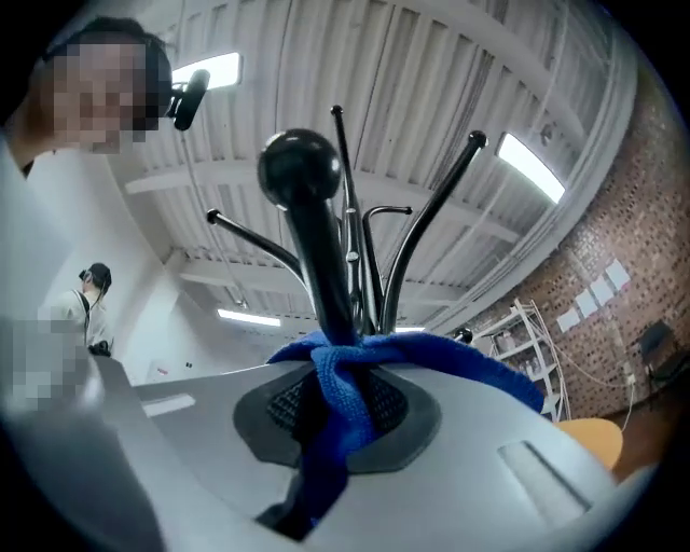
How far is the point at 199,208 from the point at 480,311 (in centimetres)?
490.2

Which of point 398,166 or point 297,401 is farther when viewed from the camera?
point 398,166

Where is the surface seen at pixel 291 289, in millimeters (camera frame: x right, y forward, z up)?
(-815, 2472, -267)

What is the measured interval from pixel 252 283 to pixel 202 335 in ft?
6.540

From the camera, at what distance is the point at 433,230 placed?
78.62 inches

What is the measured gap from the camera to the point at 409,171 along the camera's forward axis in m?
1.440

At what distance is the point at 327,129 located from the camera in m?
1.149

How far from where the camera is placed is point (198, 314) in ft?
8.666

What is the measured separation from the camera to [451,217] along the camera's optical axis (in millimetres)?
1526

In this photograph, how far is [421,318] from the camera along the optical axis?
3974 millimetres

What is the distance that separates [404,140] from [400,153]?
0.129 metres

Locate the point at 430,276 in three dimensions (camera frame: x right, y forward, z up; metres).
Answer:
(1.531, 2.670, -0.072)

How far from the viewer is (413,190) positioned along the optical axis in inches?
55.84

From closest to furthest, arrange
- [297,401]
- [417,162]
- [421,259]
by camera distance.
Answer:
[297,401]
[417,162]
[421,259]

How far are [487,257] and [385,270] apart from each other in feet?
6.337

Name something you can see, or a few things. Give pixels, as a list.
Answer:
- blue cloth (431, 362)

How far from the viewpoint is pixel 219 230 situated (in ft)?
6.371
